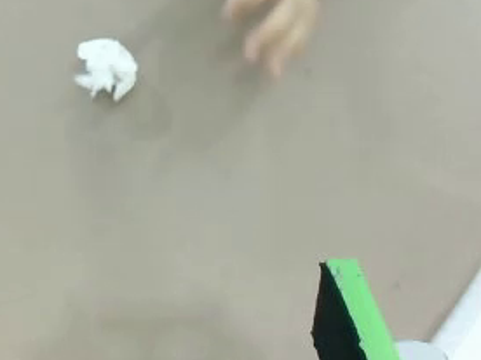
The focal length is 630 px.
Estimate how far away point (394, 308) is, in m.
0.459
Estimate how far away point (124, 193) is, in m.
0.496
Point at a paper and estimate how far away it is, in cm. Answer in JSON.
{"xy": [110, 66], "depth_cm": 50.2}
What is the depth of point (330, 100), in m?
0.525
